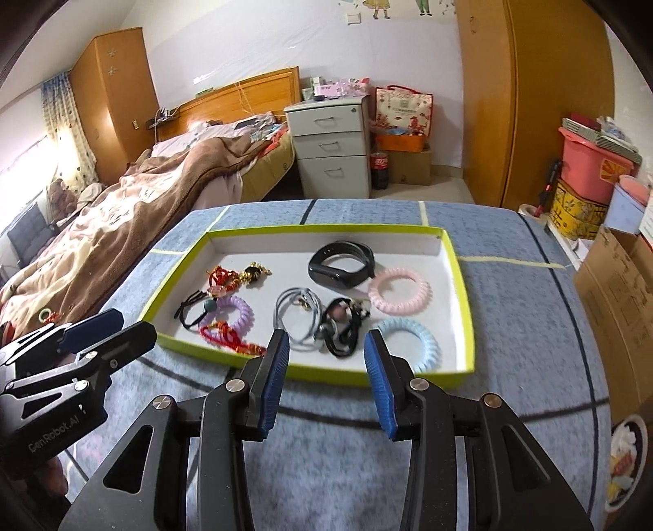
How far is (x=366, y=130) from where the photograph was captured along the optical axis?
3.750ft

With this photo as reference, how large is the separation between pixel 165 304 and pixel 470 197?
1563 mm

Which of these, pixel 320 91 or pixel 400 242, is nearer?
pixel 400 242

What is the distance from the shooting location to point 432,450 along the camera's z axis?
0.05 m

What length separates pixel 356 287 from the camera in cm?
22.6

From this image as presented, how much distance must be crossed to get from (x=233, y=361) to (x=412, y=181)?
1.55 m

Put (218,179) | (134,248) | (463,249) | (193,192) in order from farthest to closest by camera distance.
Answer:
1. (218,179)
2. (193,192)
3. (134,248)
4. (463,249)

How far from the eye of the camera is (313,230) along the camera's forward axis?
0.26m

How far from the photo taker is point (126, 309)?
0.25 meters

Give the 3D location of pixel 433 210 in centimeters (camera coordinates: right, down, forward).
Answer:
(14.3, -8.4, 30.1)

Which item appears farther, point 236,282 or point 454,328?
point 236,282

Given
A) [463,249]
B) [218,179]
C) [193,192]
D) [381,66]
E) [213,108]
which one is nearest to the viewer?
[463,249]

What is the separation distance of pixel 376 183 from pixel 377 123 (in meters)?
0.38

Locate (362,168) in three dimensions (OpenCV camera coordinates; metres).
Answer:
(0.199, -0.564, 1.239)

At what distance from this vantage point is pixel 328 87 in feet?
3.95

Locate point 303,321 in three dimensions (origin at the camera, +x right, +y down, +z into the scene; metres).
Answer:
(-0.018, 0.039, 0.209)

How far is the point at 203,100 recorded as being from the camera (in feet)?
4.73

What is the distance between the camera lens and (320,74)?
126.3 cm

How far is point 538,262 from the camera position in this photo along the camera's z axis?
0.687 ft

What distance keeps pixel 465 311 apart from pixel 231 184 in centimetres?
91.1

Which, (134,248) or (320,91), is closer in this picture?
(134,248)

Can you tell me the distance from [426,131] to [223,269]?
1476 mm

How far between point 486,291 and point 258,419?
221 millimetres
